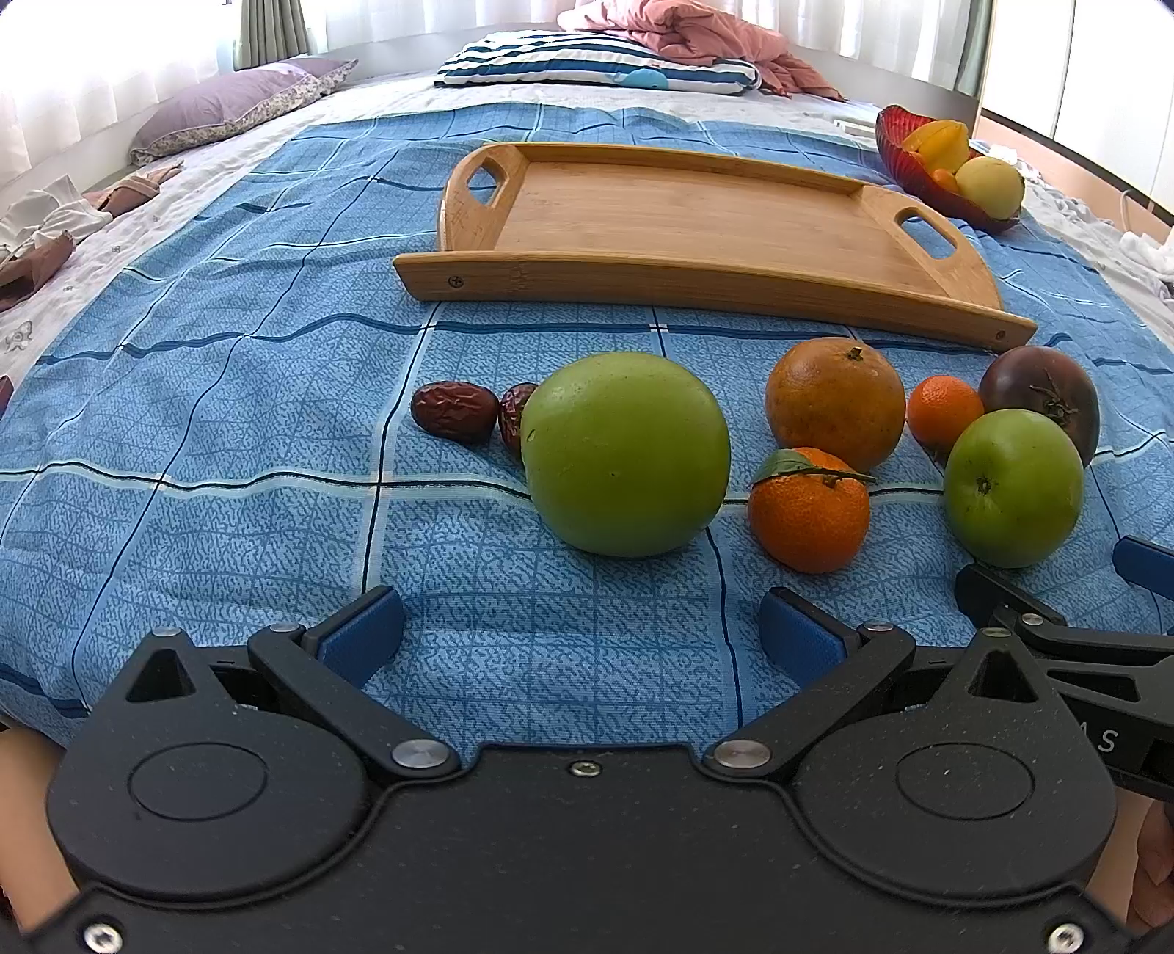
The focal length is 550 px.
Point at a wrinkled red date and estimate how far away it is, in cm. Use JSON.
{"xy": [458, 412], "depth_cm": 18.1}
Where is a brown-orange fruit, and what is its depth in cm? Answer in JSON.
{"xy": [833, 392], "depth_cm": 16.7}
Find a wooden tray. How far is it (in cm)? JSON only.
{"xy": [577, 223], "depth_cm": 32.4}
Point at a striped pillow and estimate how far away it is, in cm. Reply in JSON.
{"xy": [532, 54], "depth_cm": 92.6}
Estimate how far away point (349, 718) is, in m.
0.065
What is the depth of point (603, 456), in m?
0.133
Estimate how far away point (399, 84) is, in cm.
109.5
